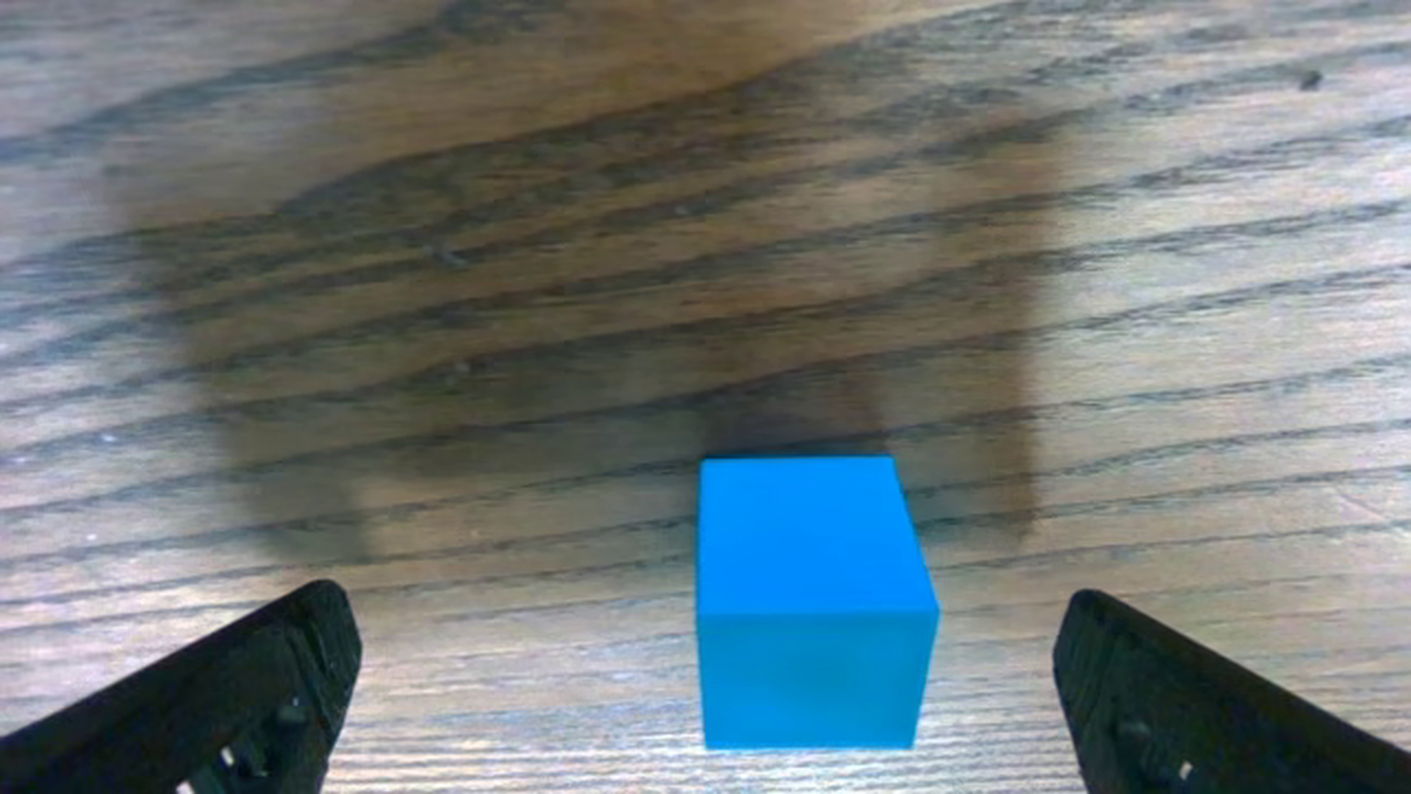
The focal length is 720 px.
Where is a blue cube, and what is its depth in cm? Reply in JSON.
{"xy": [814, 596], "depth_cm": 7.6}
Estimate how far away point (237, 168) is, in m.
0.08
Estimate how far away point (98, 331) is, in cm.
8.7
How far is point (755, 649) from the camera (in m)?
0.08
